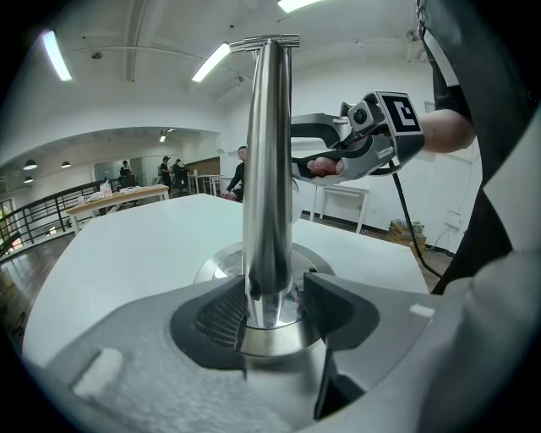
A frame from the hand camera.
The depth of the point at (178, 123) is 2.5 m.
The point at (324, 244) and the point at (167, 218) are 0.4 m apart.
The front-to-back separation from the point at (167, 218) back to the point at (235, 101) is 2.6 m.
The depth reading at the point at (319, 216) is 2.4 m.
